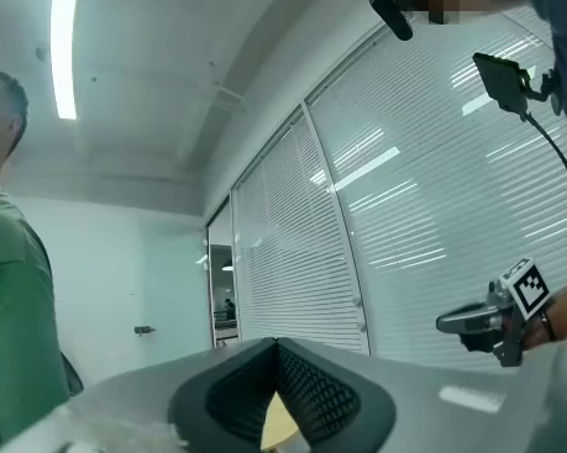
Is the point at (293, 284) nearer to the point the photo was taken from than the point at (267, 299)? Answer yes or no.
yes
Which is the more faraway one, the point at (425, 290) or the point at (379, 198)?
the point at (379, 198)
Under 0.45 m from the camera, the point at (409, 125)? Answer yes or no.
no
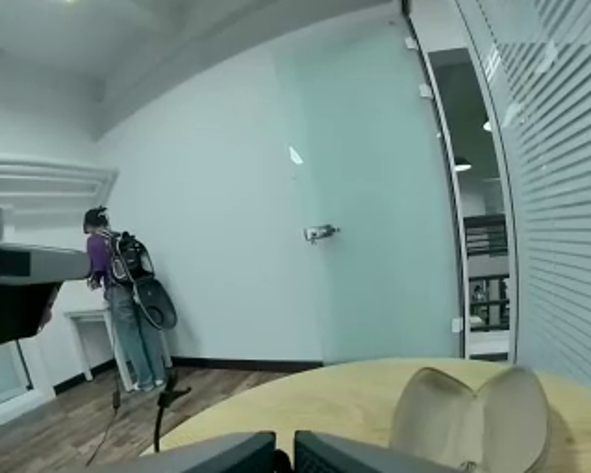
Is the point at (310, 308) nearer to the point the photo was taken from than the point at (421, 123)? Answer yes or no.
no
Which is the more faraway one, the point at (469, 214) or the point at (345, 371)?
the point at (469, 214)
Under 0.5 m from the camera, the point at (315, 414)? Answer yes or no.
yes
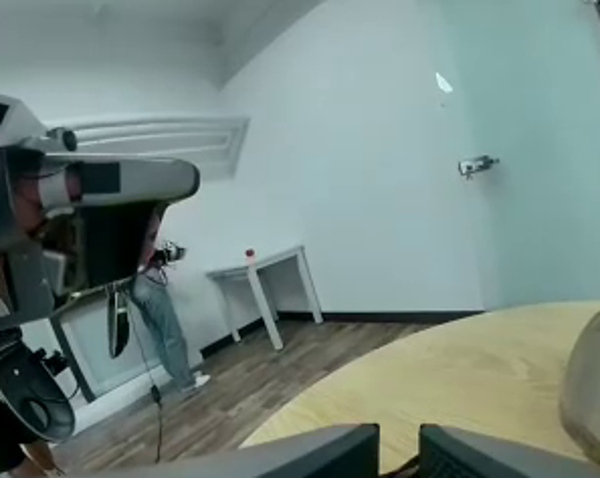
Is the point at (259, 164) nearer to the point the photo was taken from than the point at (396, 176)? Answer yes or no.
no
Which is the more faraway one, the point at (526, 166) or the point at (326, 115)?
the point at (326, 115)
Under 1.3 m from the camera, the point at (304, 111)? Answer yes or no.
no
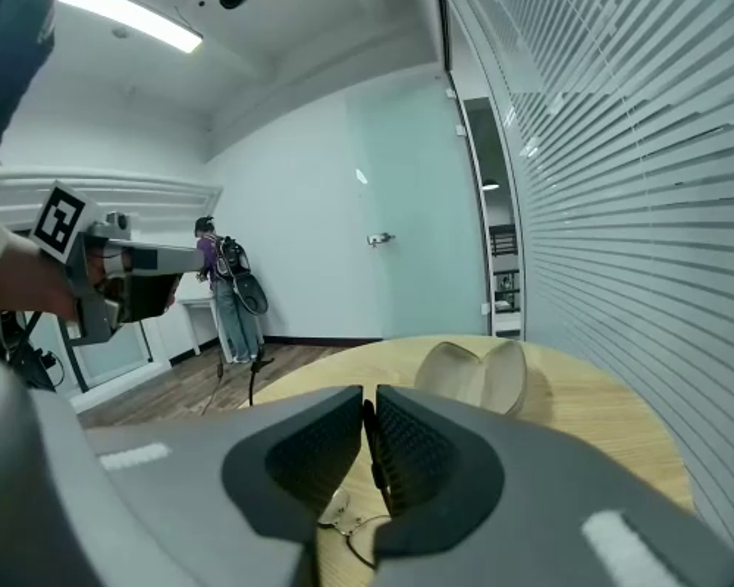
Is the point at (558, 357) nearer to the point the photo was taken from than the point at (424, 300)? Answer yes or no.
yes
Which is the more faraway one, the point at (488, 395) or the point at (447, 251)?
the point at (447, 251)
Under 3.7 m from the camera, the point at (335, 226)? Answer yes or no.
yes
